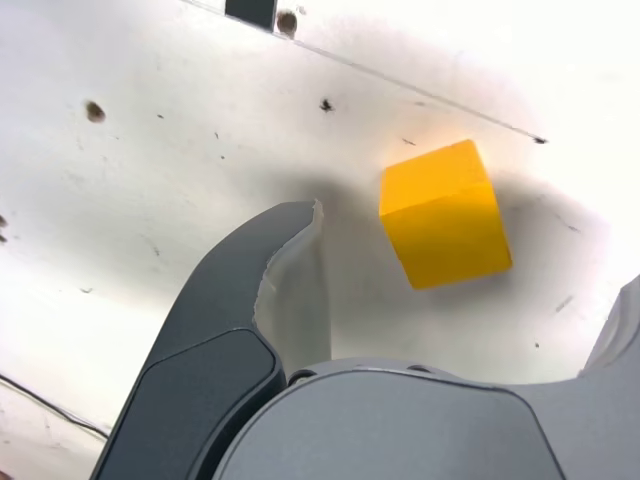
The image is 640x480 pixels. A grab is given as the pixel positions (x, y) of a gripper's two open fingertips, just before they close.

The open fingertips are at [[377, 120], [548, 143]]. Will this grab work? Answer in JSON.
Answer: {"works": false, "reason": "slips"}

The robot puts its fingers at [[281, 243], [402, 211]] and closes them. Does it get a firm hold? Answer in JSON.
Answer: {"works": false, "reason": "finger_hits_object"}

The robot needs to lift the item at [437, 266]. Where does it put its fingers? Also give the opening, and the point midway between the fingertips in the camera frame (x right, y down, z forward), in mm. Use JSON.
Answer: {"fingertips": [[374, 223], [518, 178]], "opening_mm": 63, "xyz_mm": [55, -17, 171]}

